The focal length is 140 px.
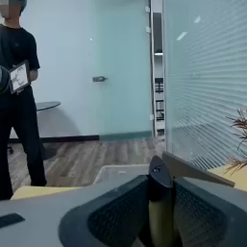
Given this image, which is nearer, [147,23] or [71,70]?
[147,23]

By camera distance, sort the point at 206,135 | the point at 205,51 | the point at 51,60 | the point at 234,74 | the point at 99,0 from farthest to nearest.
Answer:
the point at 51,60, the point at 99,0, the point at 206,135, the point at 205,51, the point at 234,74

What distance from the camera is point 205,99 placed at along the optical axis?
604 millimetres

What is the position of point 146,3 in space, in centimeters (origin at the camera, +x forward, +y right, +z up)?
(187.3, 26.4, 192.7)

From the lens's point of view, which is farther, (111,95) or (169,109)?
(111,95)

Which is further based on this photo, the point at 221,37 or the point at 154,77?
the point at 154,77

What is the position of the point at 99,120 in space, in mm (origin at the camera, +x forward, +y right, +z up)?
(2538, -409, 46)

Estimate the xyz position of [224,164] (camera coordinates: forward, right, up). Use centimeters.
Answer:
(49.6, 40.2, -18.4)

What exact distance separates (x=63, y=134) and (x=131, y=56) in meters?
1.794

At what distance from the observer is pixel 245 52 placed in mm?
301

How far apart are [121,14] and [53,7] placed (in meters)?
1.217

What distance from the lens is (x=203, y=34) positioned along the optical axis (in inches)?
20.55

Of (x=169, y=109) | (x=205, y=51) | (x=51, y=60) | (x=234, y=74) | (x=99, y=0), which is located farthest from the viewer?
(x=51, y=60)

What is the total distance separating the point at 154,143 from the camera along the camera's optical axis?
2.276 m

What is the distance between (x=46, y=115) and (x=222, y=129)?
9.050 ft

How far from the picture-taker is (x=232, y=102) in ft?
1.325

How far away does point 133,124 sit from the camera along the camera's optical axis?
2510mm

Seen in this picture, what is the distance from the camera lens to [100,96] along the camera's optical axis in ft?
7.913

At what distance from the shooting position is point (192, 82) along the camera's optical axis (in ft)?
2.361

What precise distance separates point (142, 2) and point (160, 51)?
2.878ft

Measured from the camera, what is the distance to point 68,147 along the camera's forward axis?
2501mm

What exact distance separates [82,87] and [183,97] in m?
1.902

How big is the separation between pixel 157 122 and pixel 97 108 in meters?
1.068
